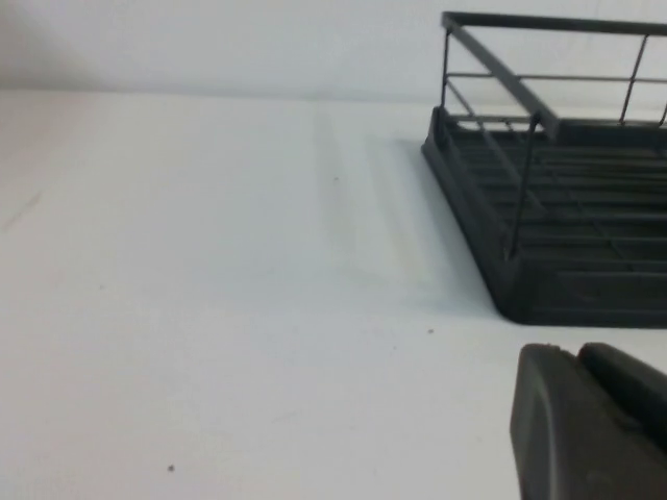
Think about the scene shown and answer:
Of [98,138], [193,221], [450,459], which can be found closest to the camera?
[450,459]

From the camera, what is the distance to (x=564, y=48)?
768 millimetres

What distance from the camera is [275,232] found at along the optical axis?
513 mm

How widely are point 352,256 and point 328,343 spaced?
0.350 feet

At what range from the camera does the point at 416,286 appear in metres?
0.446

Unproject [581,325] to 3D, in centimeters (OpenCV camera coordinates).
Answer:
(16.3, 4.3, 40.8)

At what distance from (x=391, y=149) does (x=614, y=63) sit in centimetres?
32.6

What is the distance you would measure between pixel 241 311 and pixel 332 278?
7.4 centimetres

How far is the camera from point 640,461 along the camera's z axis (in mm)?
76

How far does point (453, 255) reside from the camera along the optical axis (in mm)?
483

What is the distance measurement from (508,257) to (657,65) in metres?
0.525

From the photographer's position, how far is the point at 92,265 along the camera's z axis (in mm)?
467

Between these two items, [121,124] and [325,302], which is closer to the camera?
[325,302]

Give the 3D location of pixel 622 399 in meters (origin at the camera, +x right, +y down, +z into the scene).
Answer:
(0.044, 0.021, 0.094)

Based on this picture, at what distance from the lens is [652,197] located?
1.776 ft

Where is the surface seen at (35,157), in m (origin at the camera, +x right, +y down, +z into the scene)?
(-0.292, -0.101, 0.640)

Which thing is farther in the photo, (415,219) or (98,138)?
(98,138)

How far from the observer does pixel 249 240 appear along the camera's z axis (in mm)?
502

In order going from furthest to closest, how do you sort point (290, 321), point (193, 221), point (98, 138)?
point (98, 138) → point (193, 221) → point (290, 321)

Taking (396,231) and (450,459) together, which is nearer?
(450,459)

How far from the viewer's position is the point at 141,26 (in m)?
0.752

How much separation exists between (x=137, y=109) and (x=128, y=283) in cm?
39.3

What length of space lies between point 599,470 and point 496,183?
1.590ft
